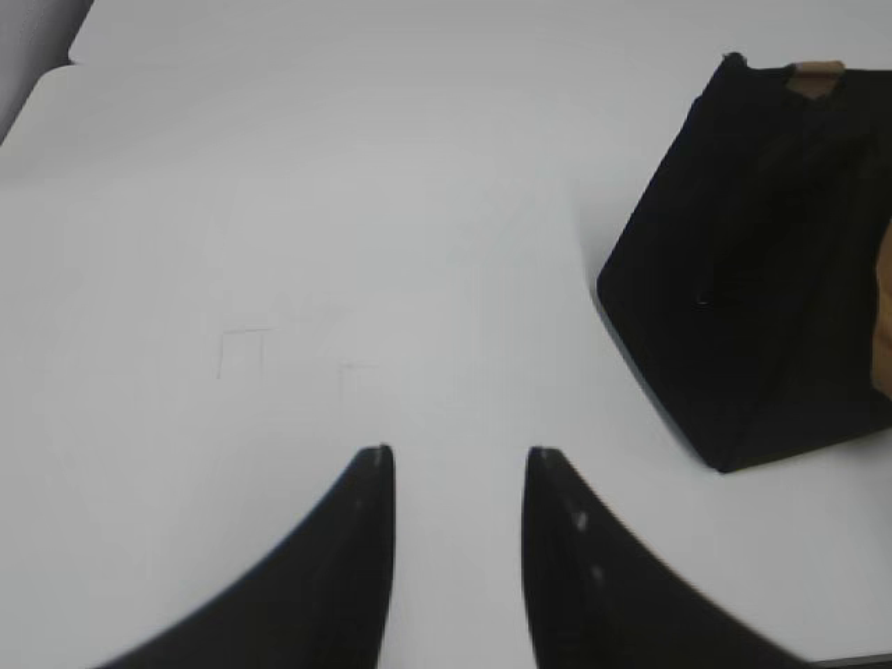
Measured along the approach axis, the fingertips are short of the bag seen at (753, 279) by 18.8 centimeters.
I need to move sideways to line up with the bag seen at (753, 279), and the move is 13.0 centimeters right.
